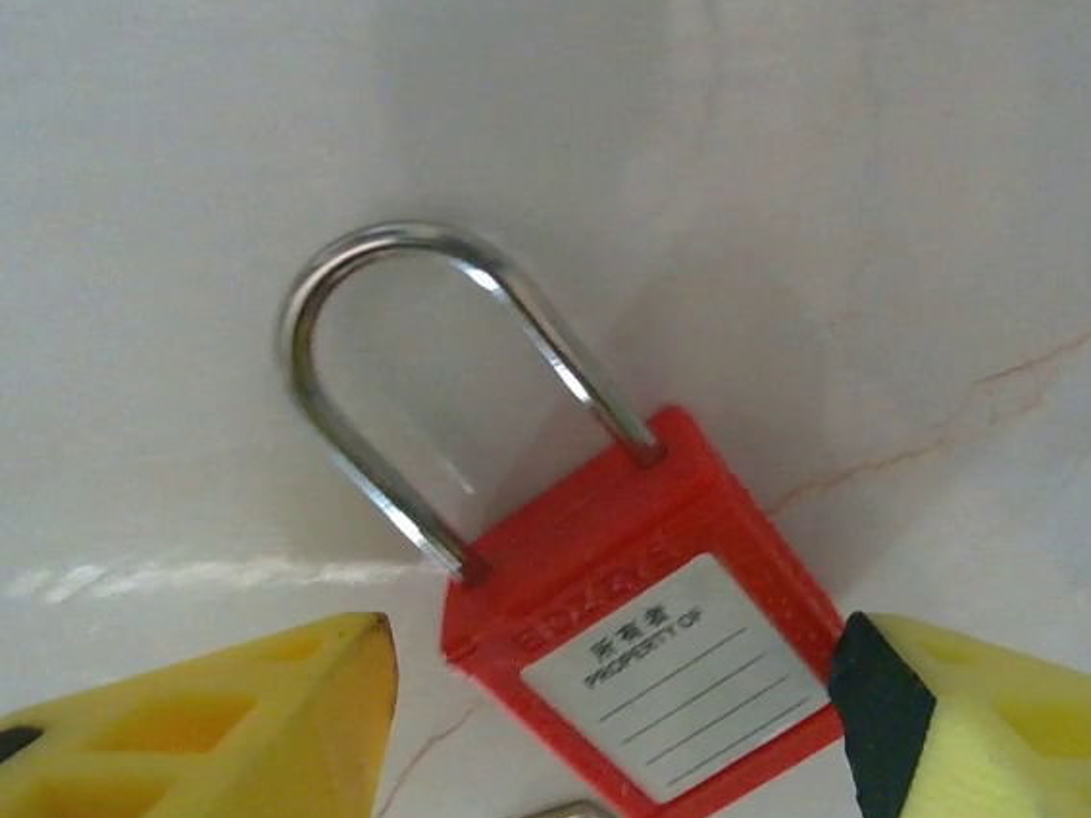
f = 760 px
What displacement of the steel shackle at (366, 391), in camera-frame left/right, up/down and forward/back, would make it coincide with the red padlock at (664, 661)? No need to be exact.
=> Right: 4 cm / down: 3 cm / back: 0 cm.
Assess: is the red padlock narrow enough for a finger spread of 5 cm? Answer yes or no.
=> Yes.
